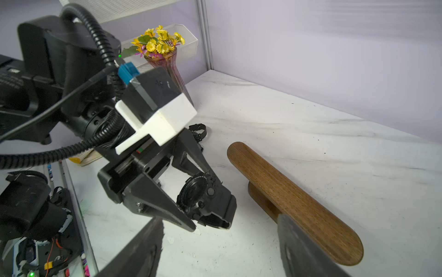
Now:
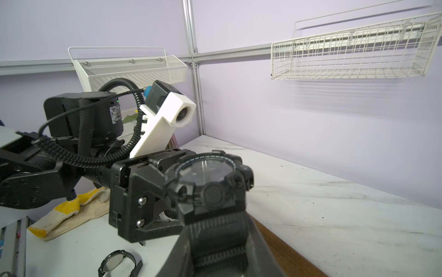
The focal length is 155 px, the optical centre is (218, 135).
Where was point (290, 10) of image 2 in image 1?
out of view
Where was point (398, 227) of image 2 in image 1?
[399, 163]
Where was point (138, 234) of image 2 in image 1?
moved
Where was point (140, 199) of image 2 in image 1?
moved
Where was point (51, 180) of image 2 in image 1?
moved
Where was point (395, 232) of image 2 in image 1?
[394, 167]
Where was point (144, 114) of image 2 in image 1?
moved
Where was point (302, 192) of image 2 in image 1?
[309, 129]
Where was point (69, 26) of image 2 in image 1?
out of view
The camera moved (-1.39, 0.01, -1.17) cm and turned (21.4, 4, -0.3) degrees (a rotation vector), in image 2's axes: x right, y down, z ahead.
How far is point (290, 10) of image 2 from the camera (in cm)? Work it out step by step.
In image 1: out of view, so can't triangulate
Estimated depth ≈ 47.2 cm
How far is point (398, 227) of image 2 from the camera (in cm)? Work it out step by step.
In image 1: (399, 163)
Lens distortion: small, but non-square pixels can throw off triangulation
Estimated depth ≈ 35.5 cm
